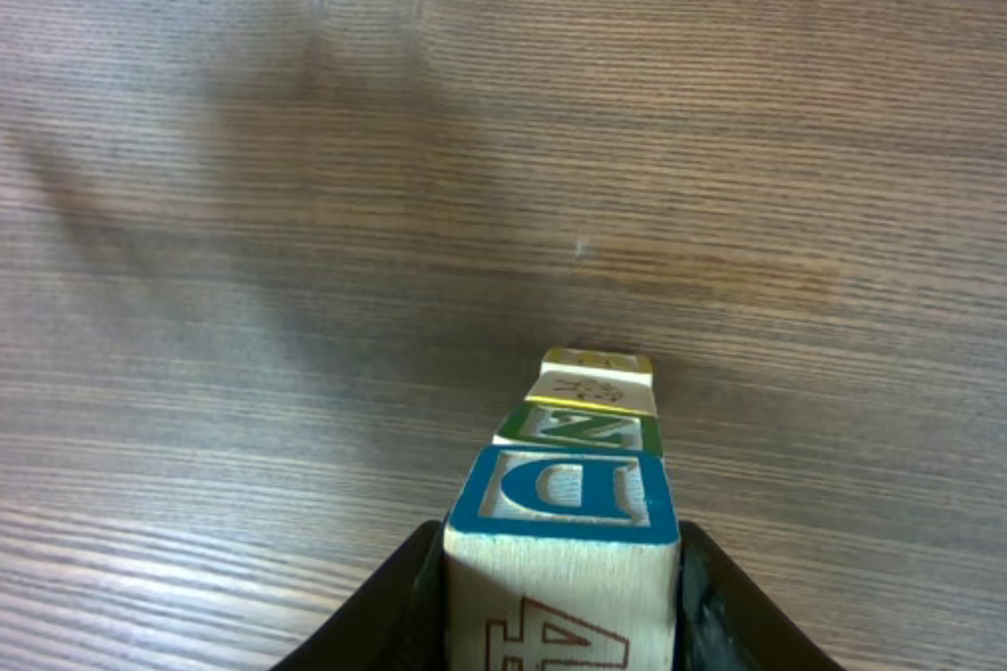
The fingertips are 13.8 cm off the work surface.
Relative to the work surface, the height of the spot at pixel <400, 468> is 0.0 cm.
